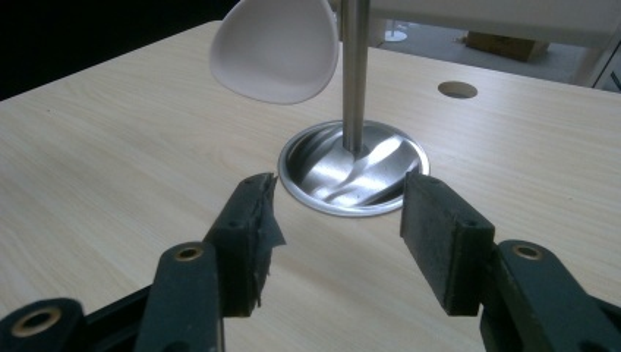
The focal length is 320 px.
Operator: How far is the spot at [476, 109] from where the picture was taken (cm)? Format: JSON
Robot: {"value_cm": 37.6}
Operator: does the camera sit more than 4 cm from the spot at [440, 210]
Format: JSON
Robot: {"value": true}
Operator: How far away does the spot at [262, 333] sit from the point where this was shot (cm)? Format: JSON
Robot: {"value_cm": 20.3}
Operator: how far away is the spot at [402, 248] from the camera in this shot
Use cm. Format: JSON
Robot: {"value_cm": 24.3}
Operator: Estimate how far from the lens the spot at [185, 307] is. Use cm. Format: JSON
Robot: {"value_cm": 5.3}
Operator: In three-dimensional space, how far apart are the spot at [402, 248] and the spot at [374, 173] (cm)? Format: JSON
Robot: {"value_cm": 7.9}
